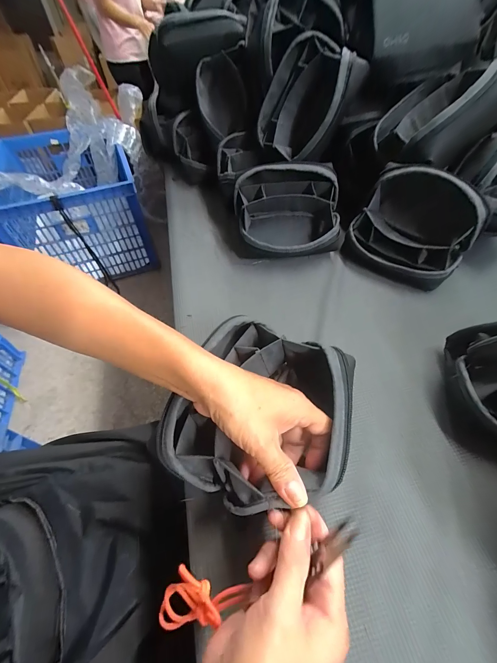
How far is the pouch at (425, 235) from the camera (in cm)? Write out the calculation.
Opposite edges: (449, 173), (386, 276)
Actual size: about 18.0 cm
Apparent size = sqrt((449 - 386)^2 + (276 - 173)^2) = 121 px
Focal length: about 280 px
Depth = focal length * actual size / apparent size = 280 * 18.0 / 121 = 41.7 cm
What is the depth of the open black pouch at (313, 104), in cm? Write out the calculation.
Opposite edges: (327, 37), (263, 149)
Actual size: about 20.6 cm
Apparent size = sqrt((327 - 263)^2 + (149 - 37)^2) = 129 px
Depth = focal length * actual size / apparent size = 280 * 20.6 / 129 = 44.7 cm
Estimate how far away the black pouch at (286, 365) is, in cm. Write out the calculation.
Opposite edges: (242, 315), (242, 516)
Actual size: about 18.1 cm
Apparent size = 516 - 315 = 201 px
Depth = focal length * actual size / apparent size = 280 * 18.1 / 201 = 25.2 cm
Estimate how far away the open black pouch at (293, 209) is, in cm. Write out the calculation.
Opposite edges: (233, 208), (336, 208)
Actual size: about 16.3 cm
Apparent size = 336 - 233 = 103 px
Depth = focal length * actual size / apparent size = 280 * 16.3 / 103 = 44.3 cm
